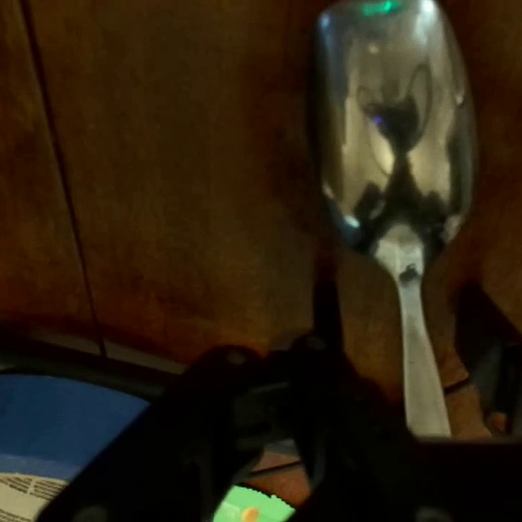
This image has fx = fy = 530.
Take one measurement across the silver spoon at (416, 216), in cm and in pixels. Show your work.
Physical span: about 3.2 cm
Edges: (335, 223), (467, 212)
Span in pixels = sqrt((467 - 335)^2 + (223 - 212)^2) = 132 px
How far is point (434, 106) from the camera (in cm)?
11.6
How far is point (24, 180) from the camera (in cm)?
15.3
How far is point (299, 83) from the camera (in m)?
0.129
